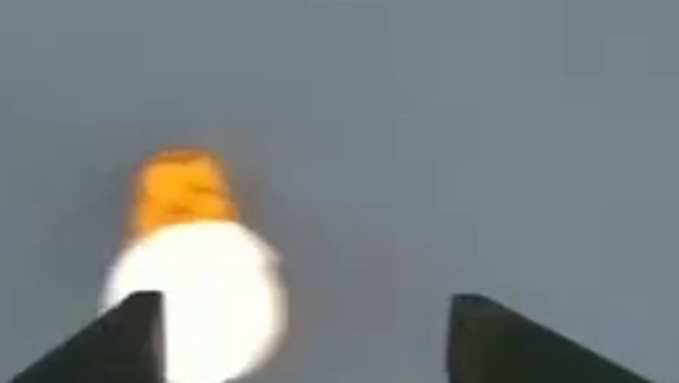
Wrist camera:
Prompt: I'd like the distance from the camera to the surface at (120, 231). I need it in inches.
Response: Roughly 7.3 in.

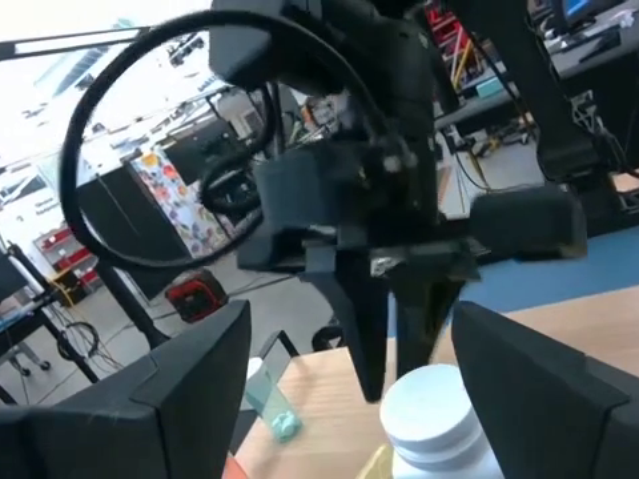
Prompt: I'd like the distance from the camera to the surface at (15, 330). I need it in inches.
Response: Roughly 108.9 in.

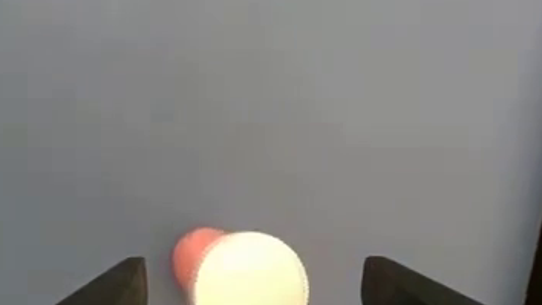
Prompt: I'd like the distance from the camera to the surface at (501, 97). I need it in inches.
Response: Roughly 8.4 in.

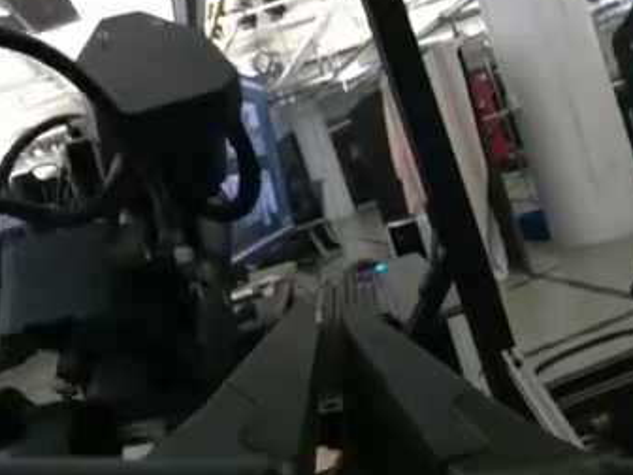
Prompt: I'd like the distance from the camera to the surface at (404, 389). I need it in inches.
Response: Roughly 2.9 in.

